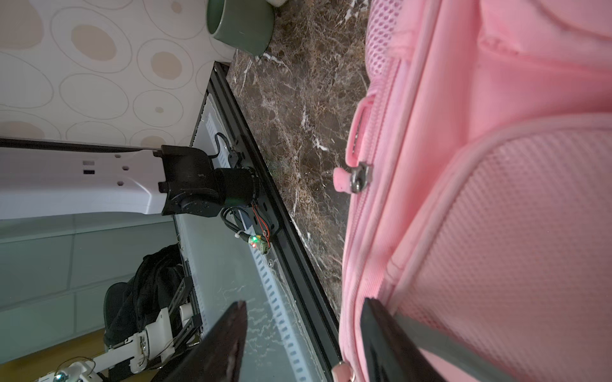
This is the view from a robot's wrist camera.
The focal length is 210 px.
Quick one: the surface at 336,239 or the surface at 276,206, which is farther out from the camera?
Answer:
surface at 276,206
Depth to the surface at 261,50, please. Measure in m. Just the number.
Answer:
0.359
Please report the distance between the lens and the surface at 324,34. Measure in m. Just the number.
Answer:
0.270
